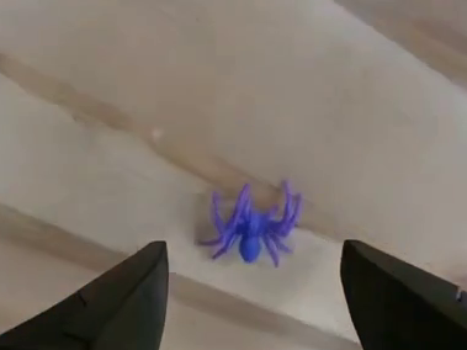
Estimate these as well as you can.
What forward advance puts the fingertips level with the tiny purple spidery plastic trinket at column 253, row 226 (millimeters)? 6
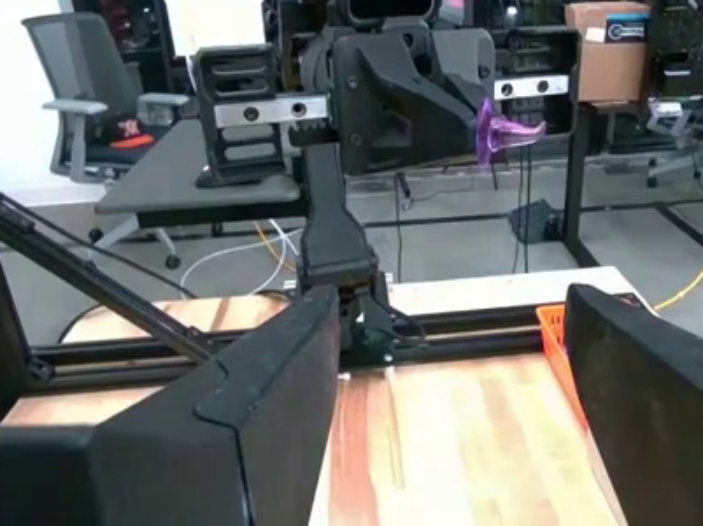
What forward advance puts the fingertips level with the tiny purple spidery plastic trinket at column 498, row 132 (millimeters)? 111
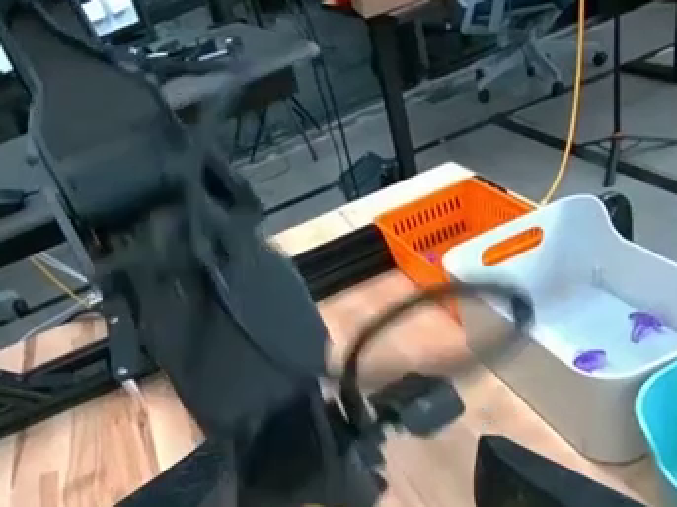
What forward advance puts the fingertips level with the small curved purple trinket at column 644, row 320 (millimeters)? 361
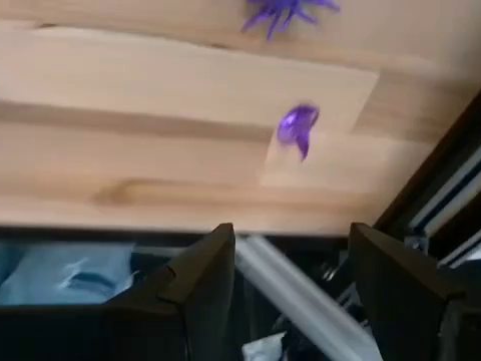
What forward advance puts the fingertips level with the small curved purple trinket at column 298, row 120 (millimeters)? 49
